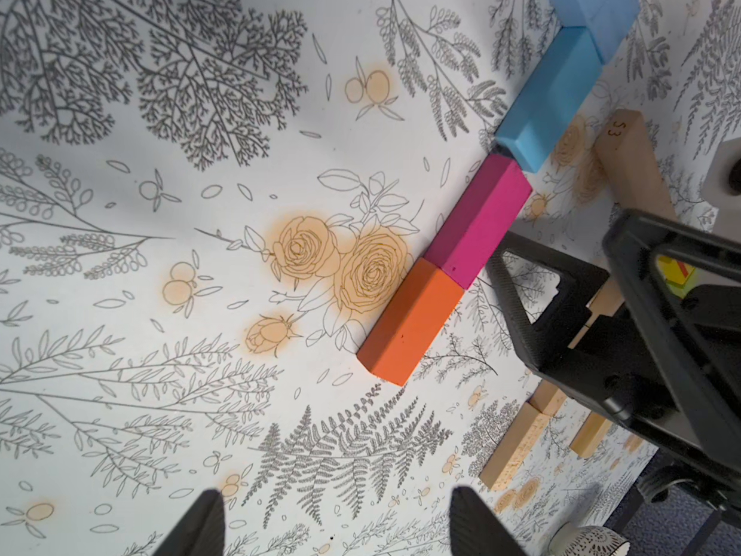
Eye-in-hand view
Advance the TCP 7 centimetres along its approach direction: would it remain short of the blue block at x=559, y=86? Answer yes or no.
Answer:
Yes
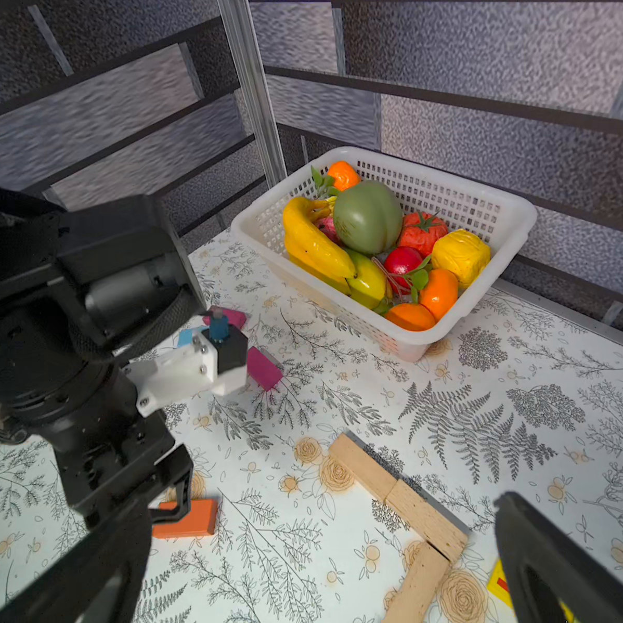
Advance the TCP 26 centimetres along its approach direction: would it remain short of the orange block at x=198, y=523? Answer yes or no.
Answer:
No
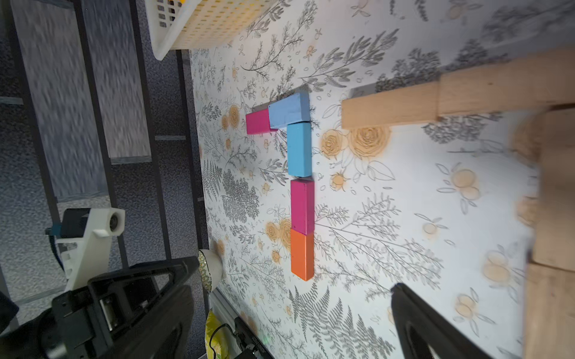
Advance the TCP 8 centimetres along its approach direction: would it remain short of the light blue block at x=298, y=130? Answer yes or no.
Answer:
Yes
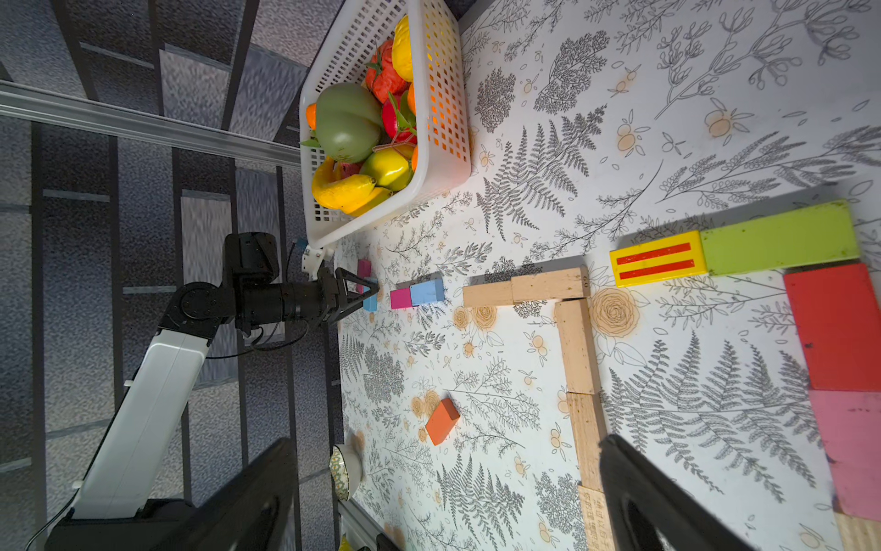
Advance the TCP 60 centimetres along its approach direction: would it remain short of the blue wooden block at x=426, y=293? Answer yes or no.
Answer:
No
